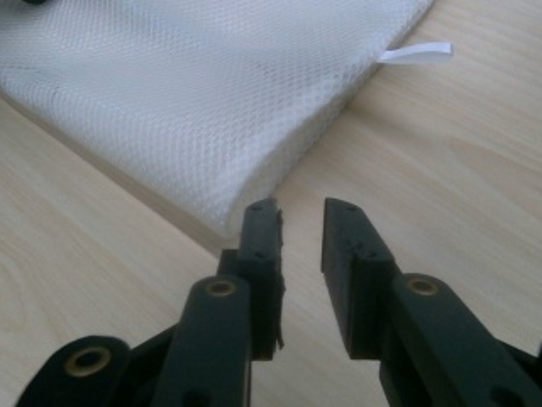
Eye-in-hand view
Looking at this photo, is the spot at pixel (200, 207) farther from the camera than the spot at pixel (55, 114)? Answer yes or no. No
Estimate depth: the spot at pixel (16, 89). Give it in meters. 0.200
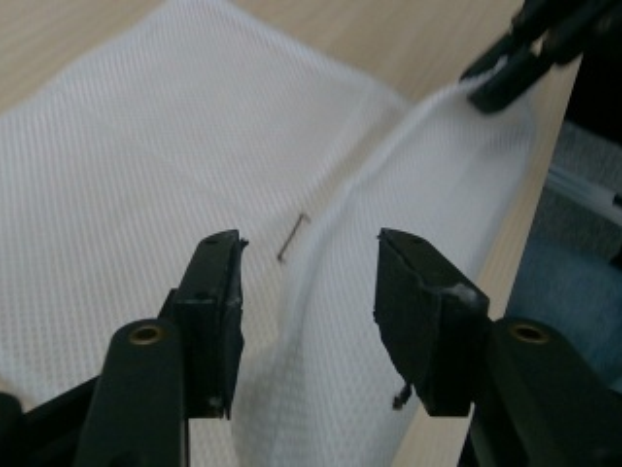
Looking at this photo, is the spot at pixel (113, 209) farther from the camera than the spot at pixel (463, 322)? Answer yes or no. Yes
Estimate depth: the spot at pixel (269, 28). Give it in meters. 0.330
